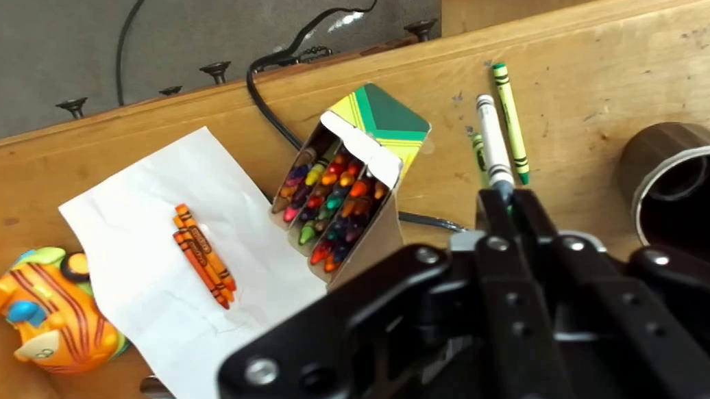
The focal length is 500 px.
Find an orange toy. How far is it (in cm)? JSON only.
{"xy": [67, 312], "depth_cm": 44.1}
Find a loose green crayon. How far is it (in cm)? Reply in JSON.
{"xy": [512, 121], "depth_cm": 34.7}
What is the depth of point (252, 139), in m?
0.40
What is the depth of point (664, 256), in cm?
11.9
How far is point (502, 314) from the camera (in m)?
0.09
